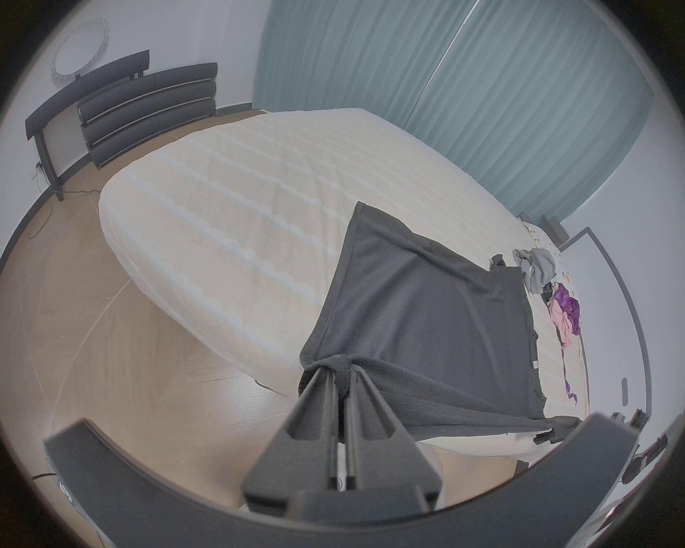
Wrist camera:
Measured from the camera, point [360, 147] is 53.3 centimeters away.
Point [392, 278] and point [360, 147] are 49.1 centimeters apart.
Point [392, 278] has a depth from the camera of 28.0 centimeters.
